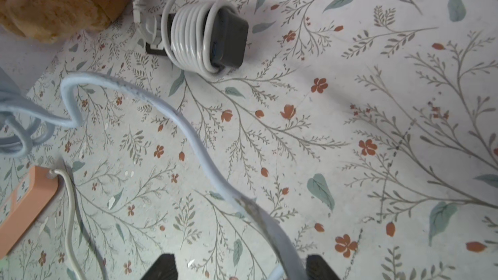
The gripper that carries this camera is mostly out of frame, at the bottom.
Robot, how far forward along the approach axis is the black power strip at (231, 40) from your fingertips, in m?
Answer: 0.187
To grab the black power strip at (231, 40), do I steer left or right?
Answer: left
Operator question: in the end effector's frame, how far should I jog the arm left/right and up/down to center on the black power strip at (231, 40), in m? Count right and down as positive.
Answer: (-0.011, -0.070)
